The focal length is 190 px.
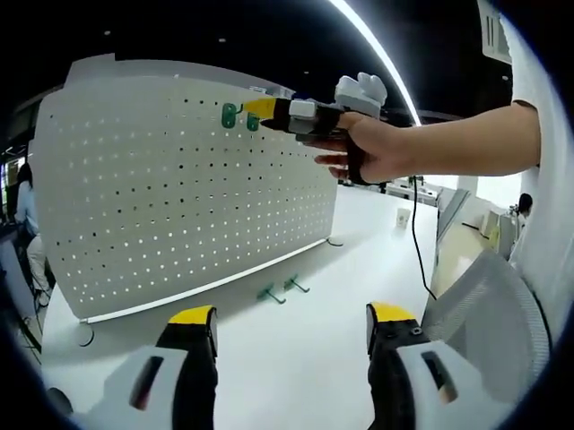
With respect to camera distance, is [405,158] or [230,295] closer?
[405,158]

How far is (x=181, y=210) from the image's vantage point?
10.31 inches

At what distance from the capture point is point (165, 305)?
263 mm

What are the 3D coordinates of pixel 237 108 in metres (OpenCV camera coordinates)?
(-0.090, -0.189, 0.275)

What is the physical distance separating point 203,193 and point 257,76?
352.0 cm

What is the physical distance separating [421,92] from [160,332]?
15.890ft

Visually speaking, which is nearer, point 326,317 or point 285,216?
point 326,317

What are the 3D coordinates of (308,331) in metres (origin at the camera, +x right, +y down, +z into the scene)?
(0.030, 0.176, 0.260)

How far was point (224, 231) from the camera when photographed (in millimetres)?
331

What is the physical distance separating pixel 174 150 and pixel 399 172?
1.002 feet

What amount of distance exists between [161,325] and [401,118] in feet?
20.379

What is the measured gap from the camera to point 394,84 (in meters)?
2.715

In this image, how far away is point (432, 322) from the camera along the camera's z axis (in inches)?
9.33

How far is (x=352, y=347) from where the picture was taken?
0.226 m

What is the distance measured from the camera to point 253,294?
1.107 ft

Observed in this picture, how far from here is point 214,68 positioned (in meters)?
2.081

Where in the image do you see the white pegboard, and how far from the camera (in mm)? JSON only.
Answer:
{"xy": [179, 188], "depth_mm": 250}

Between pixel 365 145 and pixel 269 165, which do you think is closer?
pixel 365 145
